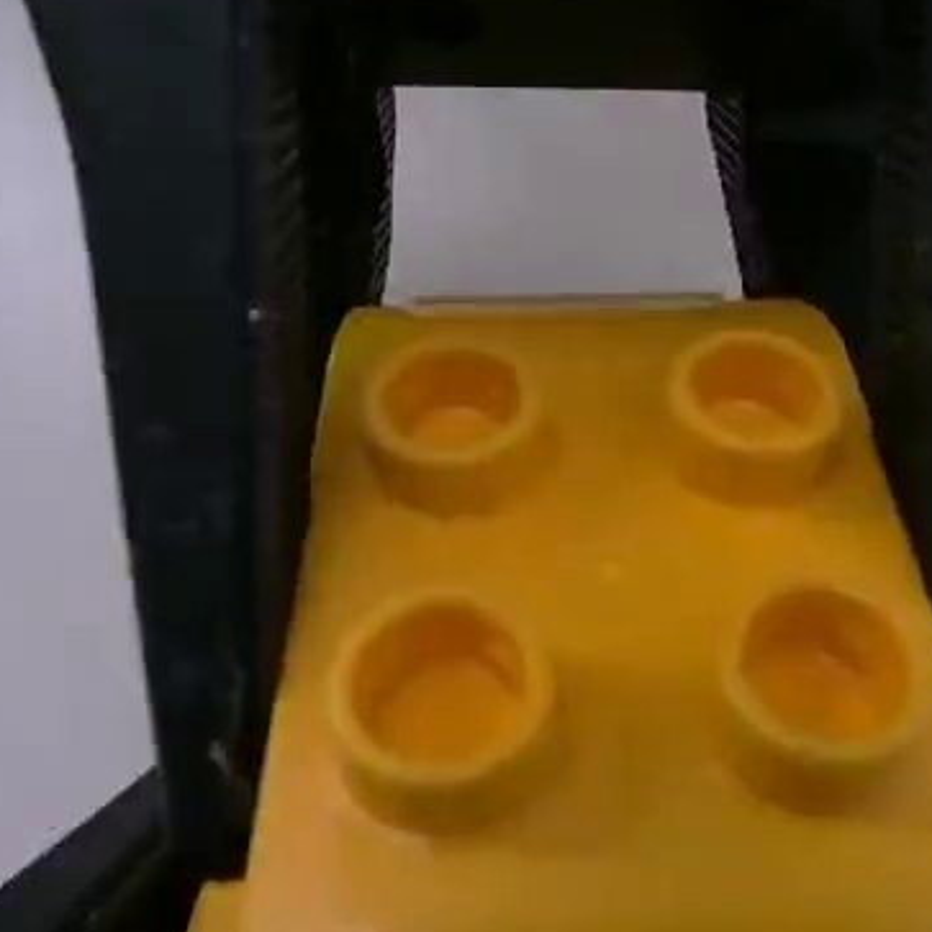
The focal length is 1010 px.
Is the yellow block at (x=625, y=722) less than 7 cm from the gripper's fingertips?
Yes

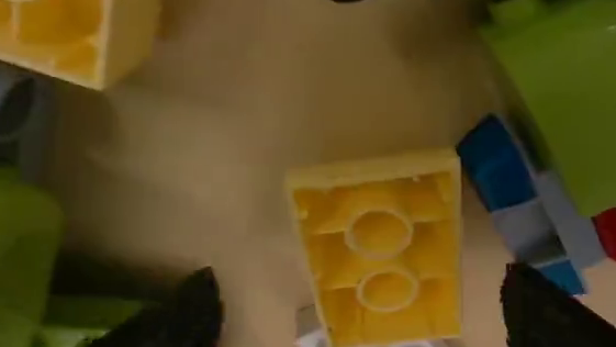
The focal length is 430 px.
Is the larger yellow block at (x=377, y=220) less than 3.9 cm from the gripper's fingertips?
Yes

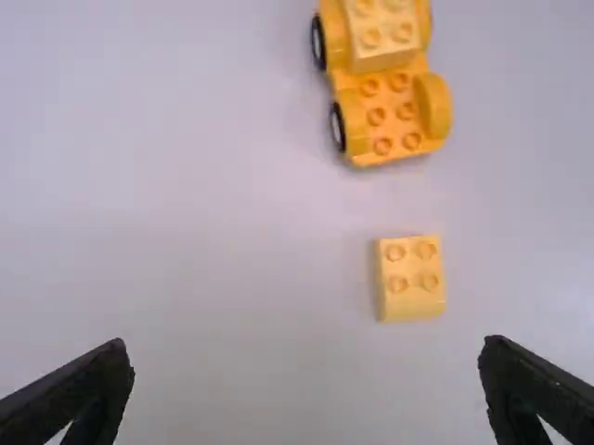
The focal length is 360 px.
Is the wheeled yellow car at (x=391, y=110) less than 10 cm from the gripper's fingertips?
No

